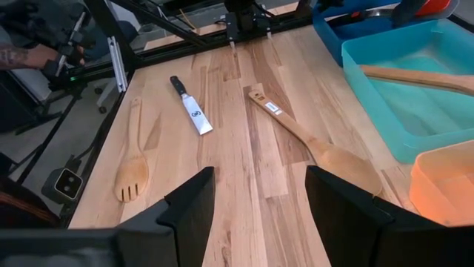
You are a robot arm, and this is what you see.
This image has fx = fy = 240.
How far do the fingertips need to slide left or right to match up with the pale wooden spatula located at 458,84?
A: right: 287 millimetres
B: left: 287 millimetres
Answer: A
left or right for the wooden spoon located at 335,159
A: left
B: right
Answer: B
After going 100 millimetres forward, am I still short of the pale wooden spatula located at 458,84?
A: Yes
B: No
Answer: A
What's the approach distance from the fingertips to the wooden spoon located at 335,159?
A: 410 millimetres
B: 224 millimetres
C: 67 millimetres
D: 122 millimetres
Answer: B
